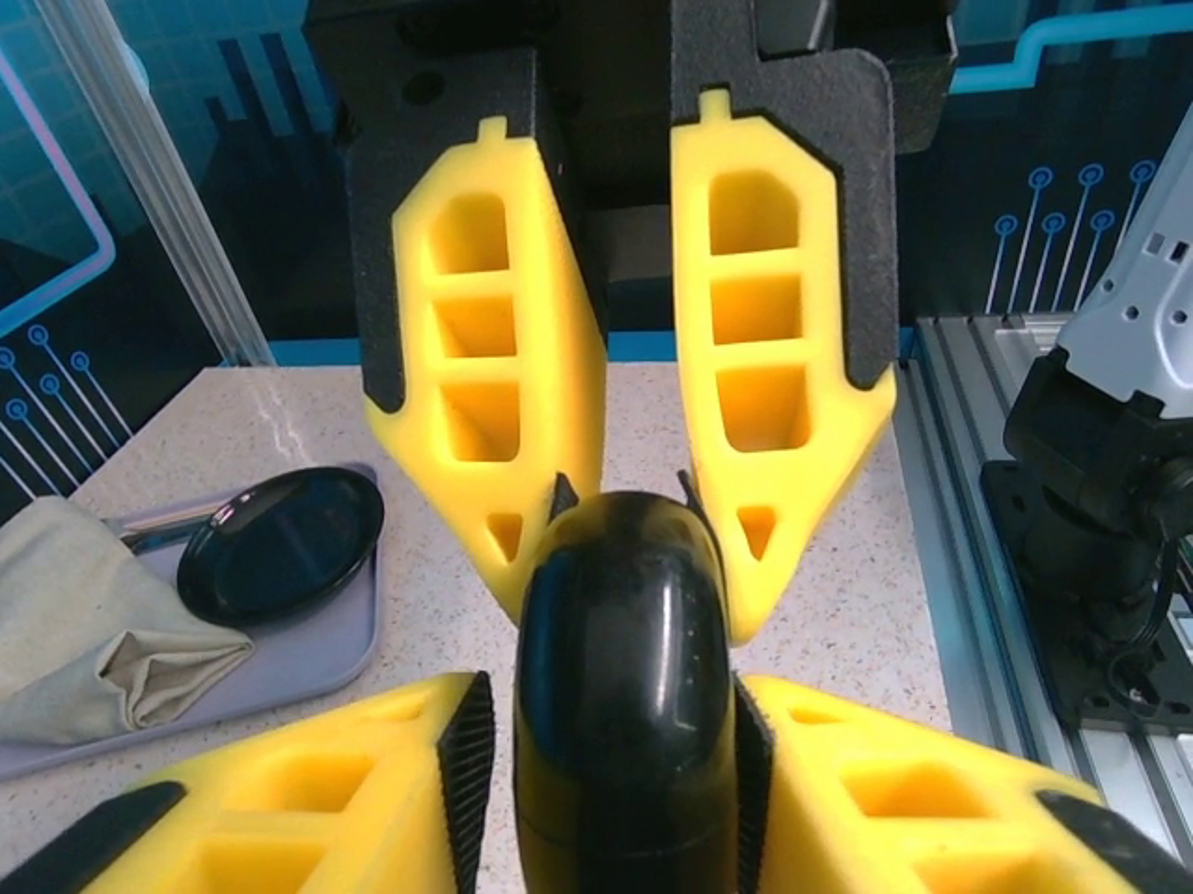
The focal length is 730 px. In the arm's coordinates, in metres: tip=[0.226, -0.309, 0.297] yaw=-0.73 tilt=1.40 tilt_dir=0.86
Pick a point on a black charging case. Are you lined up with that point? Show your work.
Black charging case: pixel (625, 691)
Where the gripper would land if it went straight down: (606, 712)
Offset right in the image ≈ 0.006 m
Offset up in the image ≈ -0.017 m (measured in the arm's xy plane; from this camera angle, the point appears above the landing spot)
Image right, in the arm's axes = (cos(yaw), sin(yaw)) = (cos(-0.73), sin(-0.73)) = (0.745, -0.667)
Image up, in the arm's axes = (-sin(yaw), cos(yaw)) = (0.667, 0.745)
Move = offset right × image right + offset up × image up = 0.006 × (0.745, -0.667) + (-0.017) × (0.667, 0.745) = (-0.007, -0.017) m
Target = tip + move = (0.226, -0.309) + (-0.007, -0.017) = (0.219, -0.326) m
Distance to move = √((-0.007)² + (-0.017)²) = 0.018 m
Lined up (within 0.02 m)? 0.018 < 0.02, so yes
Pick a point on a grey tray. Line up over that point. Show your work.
Grey tray: pixel (345, 643)
Where the gripper would land if it went straight down: (606, 712)
Offset right in the image ≈ -0.206 m
Offset up in the image ≈ 0.239 m
Image right, in the arm's axes = (cos(yaw), sin(yaw)) = (cos(-0.73), sin(-0.73)) = (0.745, -0.667)
Image up, in the arm's axes = (-sin(yaw), cos(yaw)) = (0.667, 0.745)
Move = offset right × image right + offset up × image up = -0.206 × (0.745, -0.667) + 0.239 × (0.667, 0.745) = (0.006, 0.315) m
Target = tip + move = (0.226, -0.309) + (0.006, 0.315) = (0.232, 0.006) m
Distance to move = √(0.006² + 0.315²) = 0.315 m
Lined up already (within 0.02 m)? 0.315 ≥ 0.02, so no
